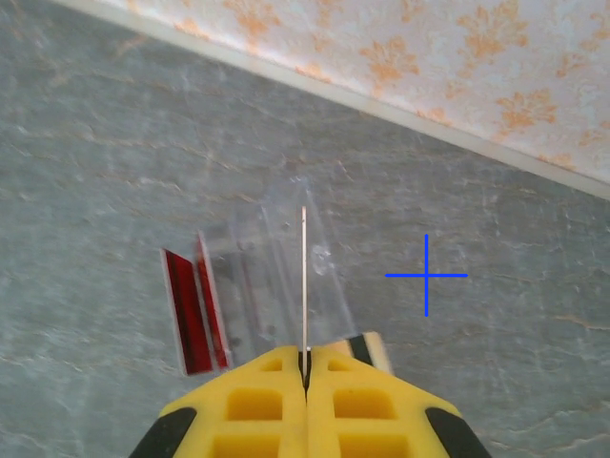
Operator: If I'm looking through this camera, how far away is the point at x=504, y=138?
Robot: 395mm
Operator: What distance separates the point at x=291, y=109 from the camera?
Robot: 372mm
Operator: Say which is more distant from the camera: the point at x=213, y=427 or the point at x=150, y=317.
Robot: The point at x=150, y=317
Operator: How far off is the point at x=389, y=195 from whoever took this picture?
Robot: 351mm
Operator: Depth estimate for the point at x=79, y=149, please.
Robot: 330mm
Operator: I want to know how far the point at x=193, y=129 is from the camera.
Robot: 351mm
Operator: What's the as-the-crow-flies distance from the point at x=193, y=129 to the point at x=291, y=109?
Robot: 97mm
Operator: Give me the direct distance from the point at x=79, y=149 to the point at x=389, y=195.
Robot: 284mm
